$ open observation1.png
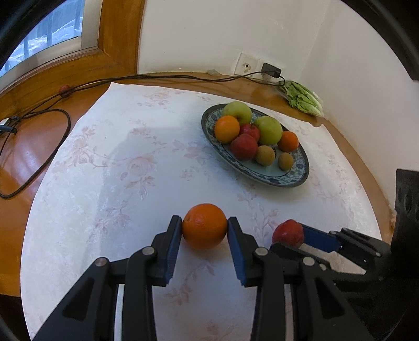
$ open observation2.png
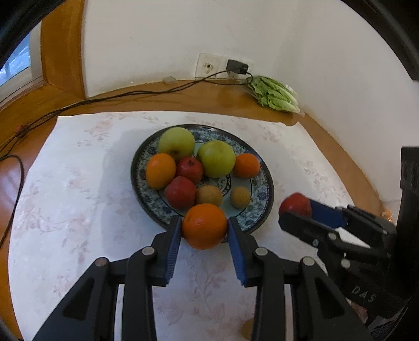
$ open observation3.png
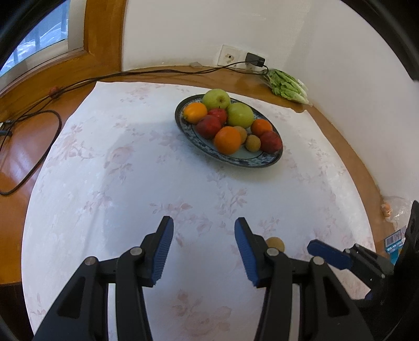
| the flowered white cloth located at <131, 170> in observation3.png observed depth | 0.168 m |
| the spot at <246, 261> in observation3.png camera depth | 0.084 m |
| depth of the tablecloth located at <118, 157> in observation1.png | 0.160 m |
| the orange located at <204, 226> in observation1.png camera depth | 0.106 m |
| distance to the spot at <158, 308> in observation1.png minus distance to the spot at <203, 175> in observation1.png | -0.083 m |
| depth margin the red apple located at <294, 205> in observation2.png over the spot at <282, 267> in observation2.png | 0.061 m |
